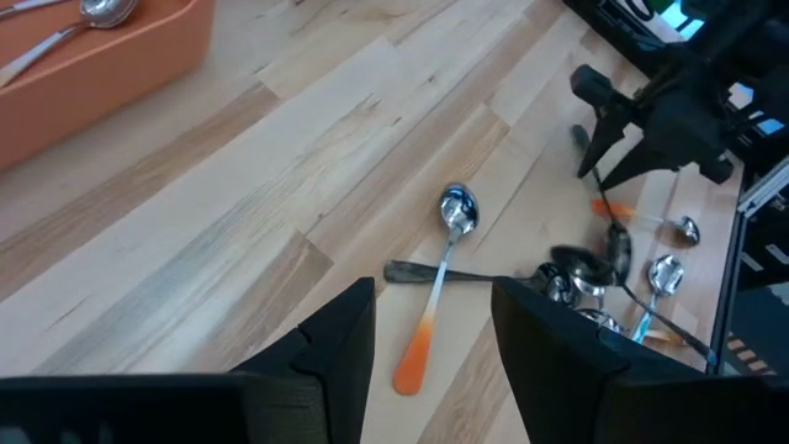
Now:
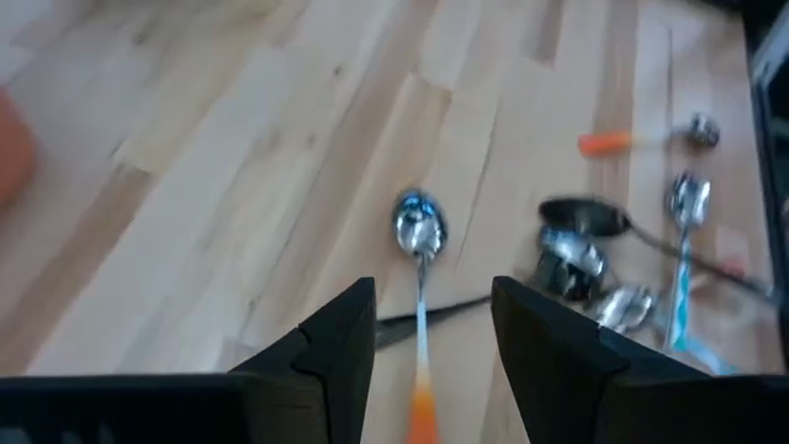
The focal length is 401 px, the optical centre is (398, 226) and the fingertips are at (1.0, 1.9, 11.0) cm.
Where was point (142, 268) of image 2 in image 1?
[250, 160]
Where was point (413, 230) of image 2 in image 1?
[452, 212]
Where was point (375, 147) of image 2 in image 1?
[441, 144]
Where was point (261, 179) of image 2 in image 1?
[354, 133]
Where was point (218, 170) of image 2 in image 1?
[325, 114]
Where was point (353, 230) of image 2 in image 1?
[409, 194]
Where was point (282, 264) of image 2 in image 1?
[352, 197]
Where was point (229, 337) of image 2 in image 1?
[299, 231]
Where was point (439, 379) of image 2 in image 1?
[439, 323]
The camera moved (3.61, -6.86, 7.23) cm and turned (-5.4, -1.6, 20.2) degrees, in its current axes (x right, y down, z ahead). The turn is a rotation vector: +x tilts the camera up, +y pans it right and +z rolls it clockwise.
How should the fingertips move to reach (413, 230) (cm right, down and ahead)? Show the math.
Match in image 1: (452, 212)
Lens distortion: small
Corrected for the turn = (452, 212) rotated by (5.4, 1.6, -20.2) degrees = (449, 154)
Disparity in y = 154 - 230 = -76 px
Pixels from centre = 154 - 226 = -72 px
Depth = (focal length · move down - pixels from centre · move ahead) / disparity = (401 · (-6.86) - (-72) · 7.23) / (-76) = (-2750.86 - (-520.56)) / (-76) = -2230.3 / (-76) = 29.3 cm
Right of the camera = (x - centre x) · depth / focal length = (413 - 398) · 29.3 / 401 = 1.1 cm
Down from the camera = (y - centre y) · depth / focal length = (230 - 226) · 29.3 / 401 = 0.3 cm
Offset = (right, down, depth) - fingertips = (1.1, 0.3, 29.3) - (1.0, 1.9, 11.0) = (0.1, -1.6, 18.3) cm
Would the fingertips close on that exact spot? no
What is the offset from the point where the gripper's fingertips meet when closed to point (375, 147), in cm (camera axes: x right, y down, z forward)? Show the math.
Match in image 1: (441, 144)
Lens distortion: small
Corrected for the turn = (441, 144) rotated by (5.4, 1.6, -20.2) degrees = (415, 92)
Disparity in y = 92 - 147 = -55 px
Pixels from centre = 92 - 226 = -134 px
Depth = (focal length · move down - pixels from centre · move ahead) / disparity = (401 · (-6.86) - (-134) · 7.23) / (-55) = (-2750.86 - (-968.82)) / (-55) = -1782.04 / (-55) = 32.4 cm
Right of the camera = (x - centre x) · depth / focal length = (375 - 398) · 32.4 / 401 = -1.9 cm
Down from the camera = (y - centre y) · depth / focal length = (147 - 226) · 32.4 / 401 = -6.4 cm
Offset = (right, down, depth) - fingertips = (-1.9, -6.4, 32.4) - (1.0, 1.9, 11.0) = (-2.9, -8.3, 21.4) cm
Would the fingertips close on that exact spot? no
